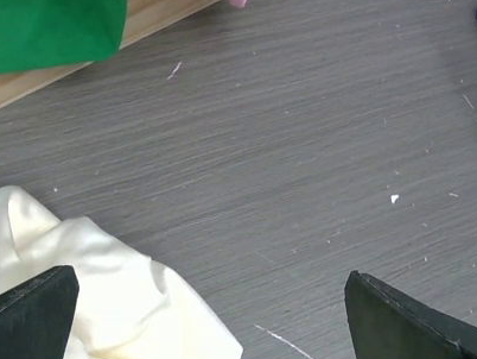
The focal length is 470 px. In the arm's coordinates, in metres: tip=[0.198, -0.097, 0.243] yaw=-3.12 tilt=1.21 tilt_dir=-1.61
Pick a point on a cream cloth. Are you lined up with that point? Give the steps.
Cream cloth: at (127, 317)
Going straight down, the gripper lands at: (166, 334)
Gap right in the picture: about -0.028 m
Gap up in the picture: about 0.009 m
Picture right, in the arm's axes = (cos(yaw), sin(yaw)) = (cos(-3.12), sin(-3.12)) = (-1.000, -0.022)
Picture up, in the arm's axes = (-sin(yaw), cos(yaw)) = (0.022, -1.000)
Move = gap right * picture right + gap up * picture up = -0.028 * (-1.000, -0.022) + 0.009 * (0.022, -1.000) = (0.028, -0.008) m
Goal = tip + move = (0.198, -0.097) + (0.028, -0.008) = (0.226, -0.105) m
Distance to move = sqrt(0.028^2 + (-0.008)^2) = 0.029 m
Lined up (within 0.02 m)? 0.029 >= 0.02, so no
